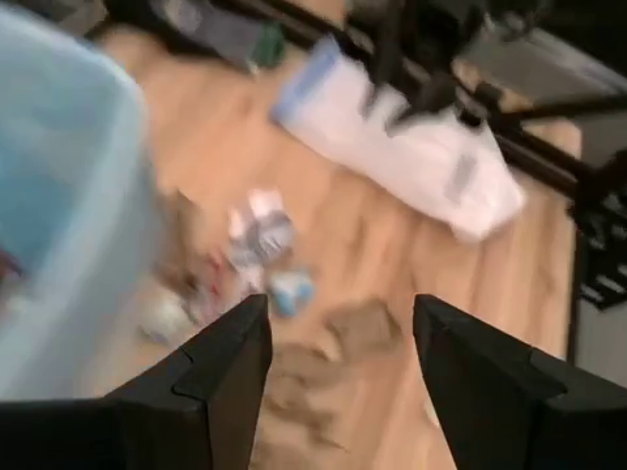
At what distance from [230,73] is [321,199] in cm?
22.7

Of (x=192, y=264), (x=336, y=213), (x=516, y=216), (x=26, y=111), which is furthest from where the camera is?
(x=516, y=216)

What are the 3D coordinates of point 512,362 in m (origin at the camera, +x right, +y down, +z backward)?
(0.032, 0.020, -0.068)

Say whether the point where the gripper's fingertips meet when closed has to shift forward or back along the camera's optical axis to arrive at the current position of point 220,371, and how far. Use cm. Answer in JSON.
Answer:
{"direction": "back", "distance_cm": 4.5}

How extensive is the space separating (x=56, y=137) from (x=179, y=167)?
0.986 ft

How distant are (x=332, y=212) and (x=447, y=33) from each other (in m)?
0.23

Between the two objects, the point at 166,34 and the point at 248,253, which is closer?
the point at 248,253

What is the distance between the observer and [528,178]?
0.69m

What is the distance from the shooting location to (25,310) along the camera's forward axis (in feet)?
0.44

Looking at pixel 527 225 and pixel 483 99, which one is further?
pixel 527 225

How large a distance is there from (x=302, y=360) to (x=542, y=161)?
543mm

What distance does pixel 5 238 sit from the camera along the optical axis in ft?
0.85

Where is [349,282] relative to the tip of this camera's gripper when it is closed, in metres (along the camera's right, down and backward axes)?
(0.034, 0.036, -0.391)

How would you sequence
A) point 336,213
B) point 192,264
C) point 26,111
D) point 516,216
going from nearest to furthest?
point 26,111 < point 192,264 < point 336,213 < point 516,216

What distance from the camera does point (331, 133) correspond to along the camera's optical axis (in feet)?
1.89

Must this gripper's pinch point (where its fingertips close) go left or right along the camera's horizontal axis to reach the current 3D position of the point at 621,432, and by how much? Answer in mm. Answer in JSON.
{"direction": "right", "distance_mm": 25}

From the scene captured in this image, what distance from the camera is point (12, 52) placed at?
6.91 inches

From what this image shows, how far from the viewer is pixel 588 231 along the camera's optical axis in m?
0.68

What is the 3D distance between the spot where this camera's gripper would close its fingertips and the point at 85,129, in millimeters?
160

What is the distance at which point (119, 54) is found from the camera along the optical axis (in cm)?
55.1

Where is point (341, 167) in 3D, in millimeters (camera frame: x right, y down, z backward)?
(38, -91, -579)

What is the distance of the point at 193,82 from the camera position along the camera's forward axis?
56.7 cm

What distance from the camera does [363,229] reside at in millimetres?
543

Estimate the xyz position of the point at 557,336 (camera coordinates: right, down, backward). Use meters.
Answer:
(0.322, 0.134, -0.560)

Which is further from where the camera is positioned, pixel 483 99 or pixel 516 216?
pixel 516 216

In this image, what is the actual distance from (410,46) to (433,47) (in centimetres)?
2.2

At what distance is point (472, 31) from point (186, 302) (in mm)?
375
